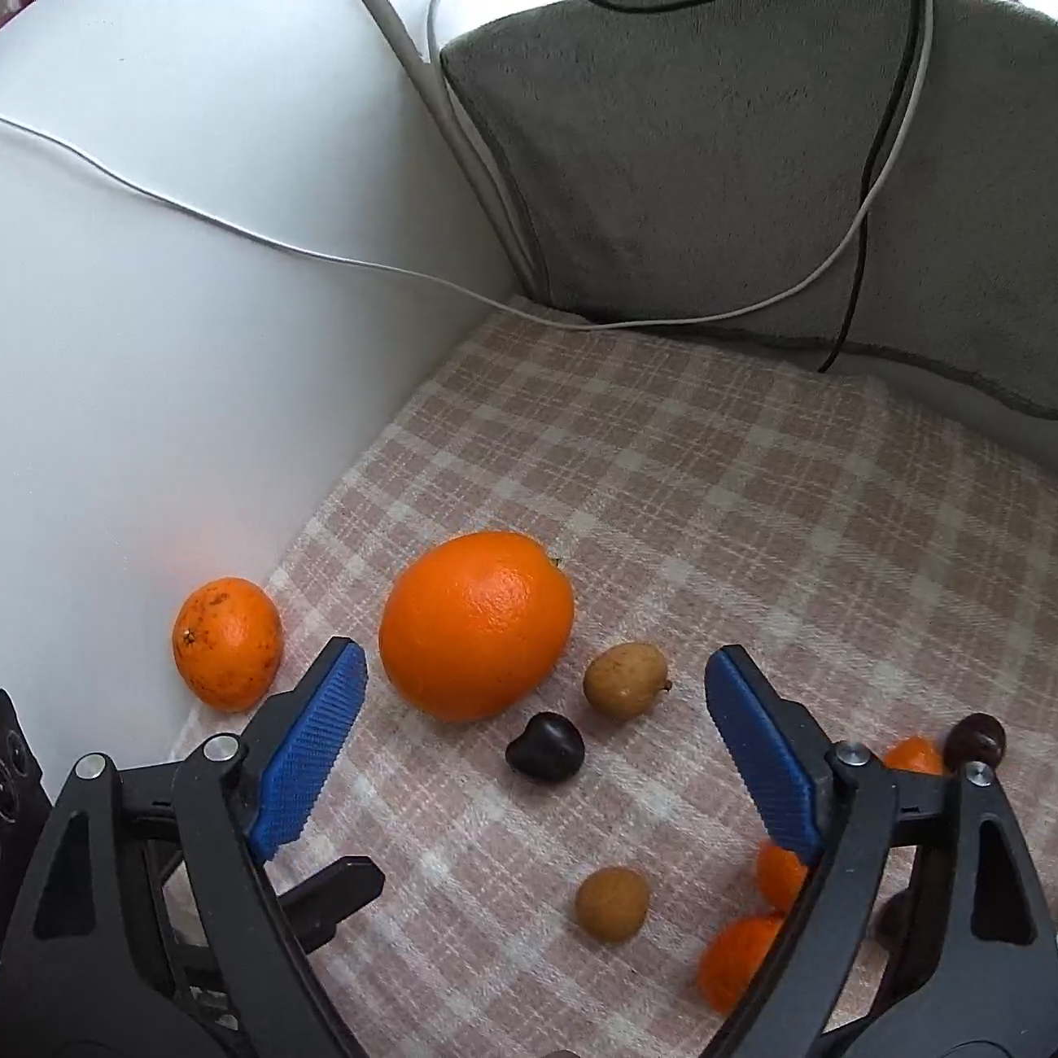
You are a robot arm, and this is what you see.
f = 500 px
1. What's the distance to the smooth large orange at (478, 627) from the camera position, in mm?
156 mm
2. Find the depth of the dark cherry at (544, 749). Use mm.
158 mm
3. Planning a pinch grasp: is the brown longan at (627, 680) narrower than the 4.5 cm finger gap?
Yes
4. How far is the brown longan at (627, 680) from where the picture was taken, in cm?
15.7 cm
